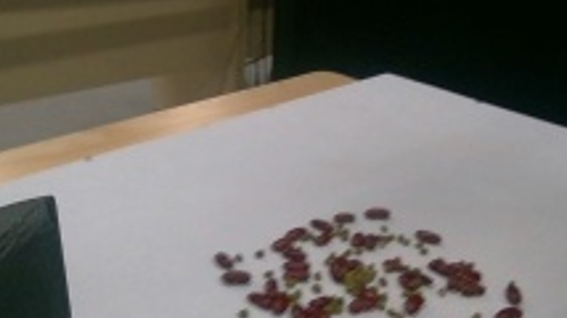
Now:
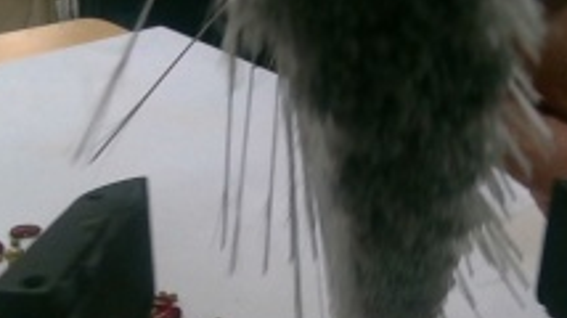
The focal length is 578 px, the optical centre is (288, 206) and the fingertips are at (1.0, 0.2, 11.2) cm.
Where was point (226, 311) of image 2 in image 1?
[517, 275]
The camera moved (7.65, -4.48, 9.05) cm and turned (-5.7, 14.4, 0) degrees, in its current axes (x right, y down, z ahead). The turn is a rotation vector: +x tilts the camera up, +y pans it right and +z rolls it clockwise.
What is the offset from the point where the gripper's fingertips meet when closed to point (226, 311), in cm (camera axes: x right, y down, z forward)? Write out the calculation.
In image 1: (517, 275)
Lens distortion: small
Corrected for the turn = (517, 275) rotated by (5.7, -14.4, 0) degrees = (360, 214)
Disparity in x = 360 - 226 = 134 px
Pixels from centre = 360 - 288 = 72 px
Depth = (focal length × move right - pixels from centre × move ahead) / disparity = (578 × 7.65 - 72 × 9.05) / 134 = (4421.7 - 651.6) / 134 = 3770.1 / 134 = 28.1 cm
Right of the camera = (x - centre x) × depth / focal length = (226 - 288) × 28.1 / 578 = -3.0 cm
Down from the camera = (y - centre y) × depth / focal length = (311 - 206) × 28.1 / 578 = 5.1 cm
From the fingertips = (right, down, depth) - fingertips = (-3.0, 5.1, 28.1) - (1.0, 0.2, 11.2) = (-4.0, 4.9, 16.9) cm
Between the fingers? no
